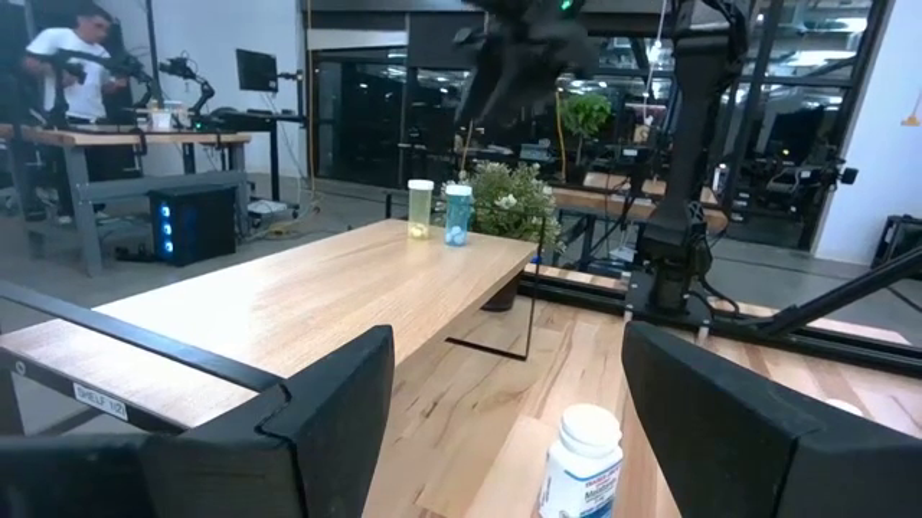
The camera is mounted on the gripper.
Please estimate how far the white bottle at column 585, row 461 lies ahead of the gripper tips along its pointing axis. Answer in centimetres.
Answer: Around 15.2 cm forward.
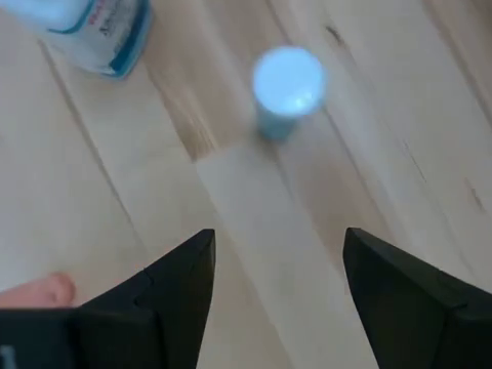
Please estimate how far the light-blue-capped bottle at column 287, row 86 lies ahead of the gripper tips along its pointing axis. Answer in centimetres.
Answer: Around 3.0 cm forward.
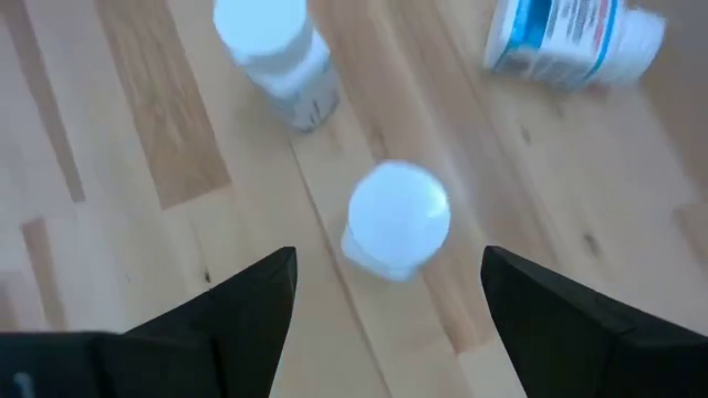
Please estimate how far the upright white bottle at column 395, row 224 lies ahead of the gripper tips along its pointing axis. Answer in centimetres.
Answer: Around 3.0 cm forward.
